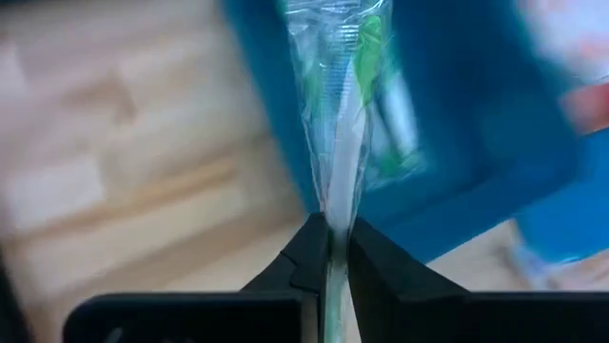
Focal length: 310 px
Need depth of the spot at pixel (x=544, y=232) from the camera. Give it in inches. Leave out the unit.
10.3
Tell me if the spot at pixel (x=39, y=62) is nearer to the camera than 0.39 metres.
Yes
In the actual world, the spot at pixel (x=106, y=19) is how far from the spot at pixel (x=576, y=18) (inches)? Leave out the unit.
15.0
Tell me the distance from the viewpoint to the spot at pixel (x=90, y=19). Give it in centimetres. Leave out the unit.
21.1
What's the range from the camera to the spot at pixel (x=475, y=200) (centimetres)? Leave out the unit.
23.3
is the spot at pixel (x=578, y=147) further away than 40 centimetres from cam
No
